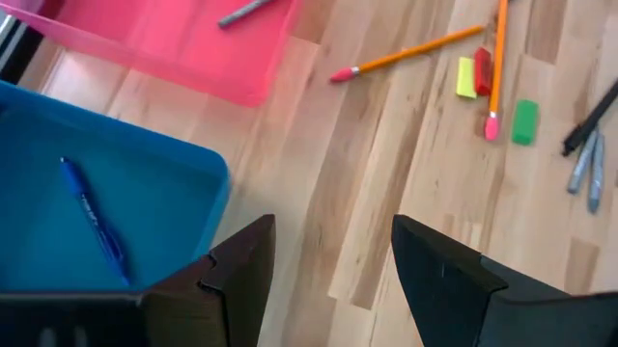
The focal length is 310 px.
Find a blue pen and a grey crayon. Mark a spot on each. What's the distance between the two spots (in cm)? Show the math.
Blue pen: pixel (108, 242), depth ~ 28.6 cm
Grey crayon: pixel (582, 165), depth ~ 33.3 cm
Difference in the image plane ~ 48.5 cm
Depth difference = 33.3 - 28.6 = 4.7 cm
Total distance = sqrt(difference in the image plane**2 + depth difference**2) = sqrt(48.5**2 + 4.7**2) = 48.7 cm
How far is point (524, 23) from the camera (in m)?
0.368
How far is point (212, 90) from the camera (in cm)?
31.2
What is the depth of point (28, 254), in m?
0.284
